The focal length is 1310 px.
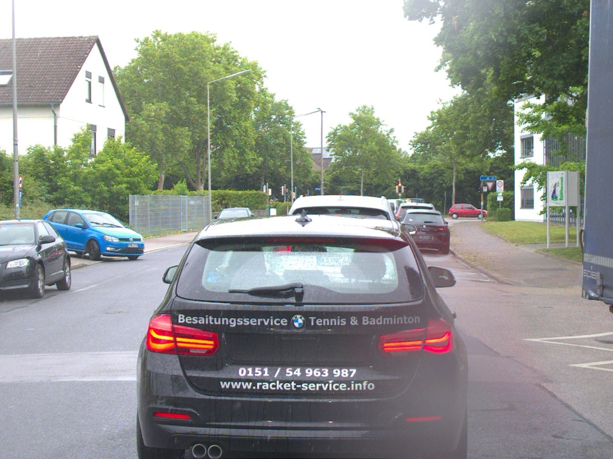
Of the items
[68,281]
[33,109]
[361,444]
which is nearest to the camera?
[361,444]

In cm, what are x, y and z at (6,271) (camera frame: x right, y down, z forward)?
(-457, 64, 1993)

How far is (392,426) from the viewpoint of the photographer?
625 cm

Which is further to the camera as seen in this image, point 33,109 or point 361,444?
point 33,109

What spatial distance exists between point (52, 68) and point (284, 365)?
61.2 metres

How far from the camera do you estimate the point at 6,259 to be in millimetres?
22125

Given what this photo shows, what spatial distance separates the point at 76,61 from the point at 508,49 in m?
38.6

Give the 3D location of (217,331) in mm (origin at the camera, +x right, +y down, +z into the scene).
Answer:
(-428, 485, 6272)

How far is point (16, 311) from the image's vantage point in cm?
1992

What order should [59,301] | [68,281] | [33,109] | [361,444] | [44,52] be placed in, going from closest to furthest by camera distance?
[361,444] < [59,301] < [68,281] < [33,109] < [44,52]

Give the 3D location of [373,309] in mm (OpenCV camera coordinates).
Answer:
(321, 382, 6285)

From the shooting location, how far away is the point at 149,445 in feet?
20.7

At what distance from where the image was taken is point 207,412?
6.27 m

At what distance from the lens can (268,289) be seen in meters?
8.12

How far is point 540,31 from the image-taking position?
3077cm

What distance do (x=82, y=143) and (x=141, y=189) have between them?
3.44 metres

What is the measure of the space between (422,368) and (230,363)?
36.1 inches

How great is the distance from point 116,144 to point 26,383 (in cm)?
5001

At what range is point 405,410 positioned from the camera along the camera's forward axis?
20.2 ft

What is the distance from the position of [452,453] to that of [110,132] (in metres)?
64.1

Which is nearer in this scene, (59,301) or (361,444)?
(361,444)

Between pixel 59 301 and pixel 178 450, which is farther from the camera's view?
pixel 59 301

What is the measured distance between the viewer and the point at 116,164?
57666mm
